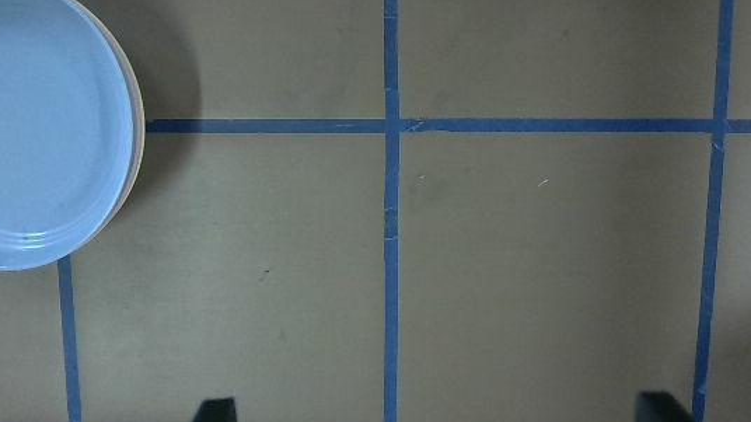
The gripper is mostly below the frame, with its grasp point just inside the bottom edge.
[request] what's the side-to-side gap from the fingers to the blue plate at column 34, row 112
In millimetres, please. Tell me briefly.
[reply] Around 264 millimetres left.
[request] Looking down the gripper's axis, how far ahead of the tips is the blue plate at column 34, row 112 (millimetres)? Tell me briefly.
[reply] 316 millimetres forward.
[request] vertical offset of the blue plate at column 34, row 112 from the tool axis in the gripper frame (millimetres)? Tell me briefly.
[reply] 68 millimetres up in the tool frame.
